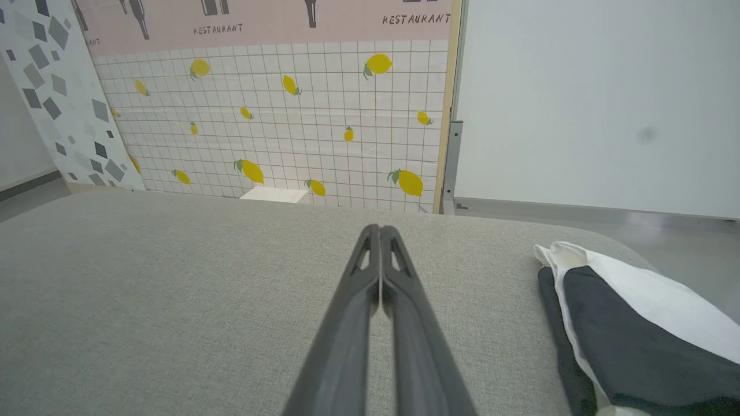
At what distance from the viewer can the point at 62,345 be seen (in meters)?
0.240

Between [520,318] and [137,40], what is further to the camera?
[137,40]

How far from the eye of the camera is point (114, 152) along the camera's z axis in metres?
1.124

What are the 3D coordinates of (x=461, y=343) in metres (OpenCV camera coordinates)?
(0.080, 0.118, 0.244)

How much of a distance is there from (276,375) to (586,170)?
1069mm

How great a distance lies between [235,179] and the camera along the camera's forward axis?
3.446 feet

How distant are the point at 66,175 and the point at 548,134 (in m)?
2.015

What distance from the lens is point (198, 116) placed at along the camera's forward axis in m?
0.958

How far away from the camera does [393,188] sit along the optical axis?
910 mm

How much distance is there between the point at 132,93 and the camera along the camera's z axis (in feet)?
3.190

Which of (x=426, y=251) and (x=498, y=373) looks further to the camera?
(x=426, y=251)

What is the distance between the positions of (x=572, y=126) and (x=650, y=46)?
266 millimetres

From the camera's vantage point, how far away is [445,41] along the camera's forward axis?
0.689 metres

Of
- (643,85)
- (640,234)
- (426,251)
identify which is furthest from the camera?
(640,234)

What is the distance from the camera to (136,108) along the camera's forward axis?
0.999 meters

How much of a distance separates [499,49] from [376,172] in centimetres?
50.4

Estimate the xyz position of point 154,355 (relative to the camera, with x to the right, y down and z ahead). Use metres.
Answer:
(-0.179, 0.123, 0.231)

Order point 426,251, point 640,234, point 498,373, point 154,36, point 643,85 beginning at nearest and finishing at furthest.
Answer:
point 498,373 → point 426,251 → point 643,85 → point 154,36 → point 640,234

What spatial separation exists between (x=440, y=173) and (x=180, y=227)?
0.671 metres

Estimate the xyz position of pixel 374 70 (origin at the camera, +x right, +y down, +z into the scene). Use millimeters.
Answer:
(17, -366, 758)

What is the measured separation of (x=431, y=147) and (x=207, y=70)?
0.729 m

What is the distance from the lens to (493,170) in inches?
38.58

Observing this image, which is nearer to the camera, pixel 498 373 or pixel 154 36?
pixel 498 373
